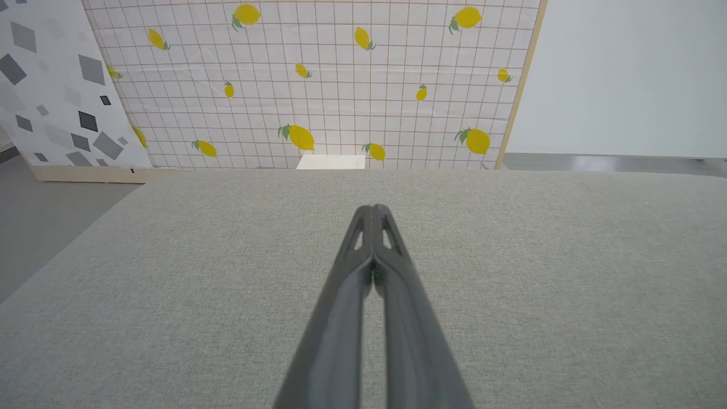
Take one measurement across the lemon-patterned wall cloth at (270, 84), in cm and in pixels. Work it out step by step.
Real size: about 124.4 cm
Edges: (115, 84), (518, 84)
Apparent size = 518 - 115 = 403 px
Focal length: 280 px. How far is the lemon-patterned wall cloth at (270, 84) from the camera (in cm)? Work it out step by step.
Depth = focal length * real size / apparent size = 280 * 124.4 / 403 = 86.4 cm
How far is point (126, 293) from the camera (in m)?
0.244
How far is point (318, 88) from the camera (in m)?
0.838
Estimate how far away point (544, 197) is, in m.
0.368
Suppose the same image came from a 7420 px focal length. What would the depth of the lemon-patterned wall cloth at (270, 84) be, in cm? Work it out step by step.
Depth = focal length * real size / apparent size = 7420 * 124.4 / 403 = 2290.4 cm
